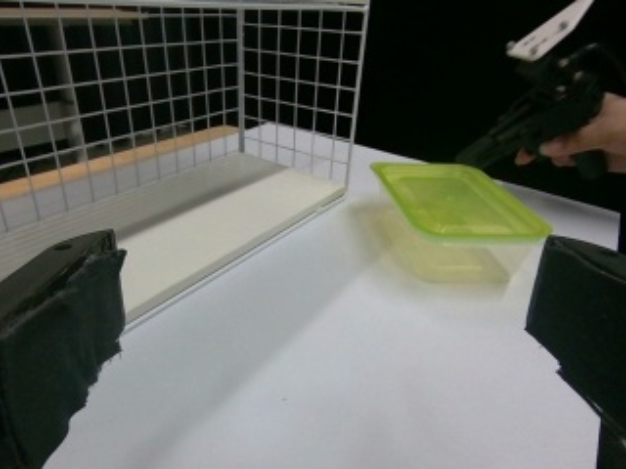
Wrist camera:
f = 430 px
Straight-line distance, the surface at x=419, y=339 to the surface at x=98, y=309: 9.5 inches.
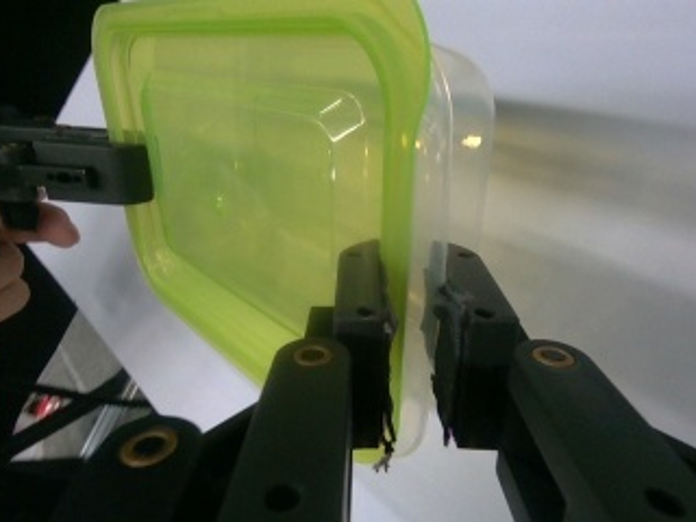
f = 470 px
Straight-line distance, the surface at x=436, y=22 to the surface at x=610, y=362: 6.6 inches.
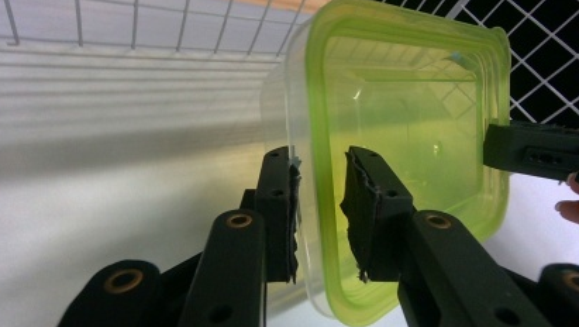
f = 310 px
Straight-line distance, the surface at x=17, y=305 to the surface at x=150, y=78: 4.8 inches.
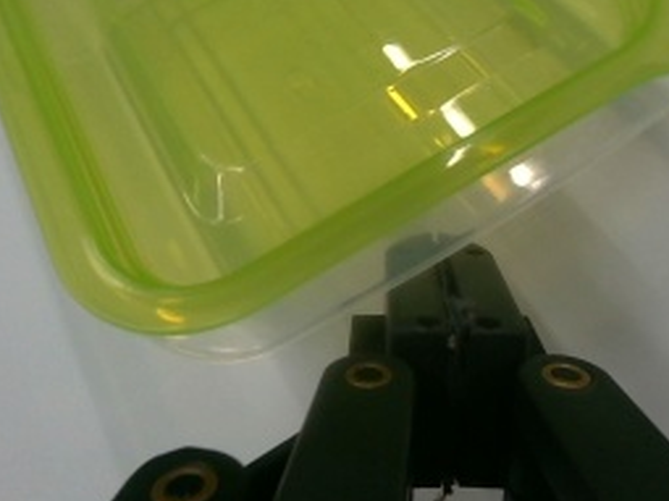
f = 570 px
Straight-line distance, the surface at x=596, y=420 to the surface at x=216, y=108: 5.3 inches.
